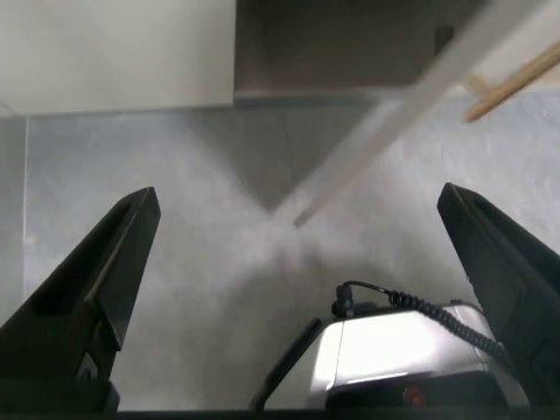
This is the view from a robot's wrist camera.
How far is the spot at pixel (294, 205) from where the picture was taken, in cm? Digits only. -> 81.4
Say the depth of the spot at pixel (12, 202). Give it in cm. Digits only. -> 68.6
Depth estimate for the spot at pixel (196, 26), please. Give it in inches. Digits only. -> 19.6
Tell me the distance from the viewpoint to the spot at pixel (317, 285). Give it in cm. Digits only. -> 78.7
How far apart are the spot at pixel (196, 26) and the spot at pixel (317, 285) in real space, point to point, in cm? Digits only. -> 52.4
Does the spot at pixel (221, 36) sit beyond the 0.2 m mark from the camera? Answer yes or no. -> yes
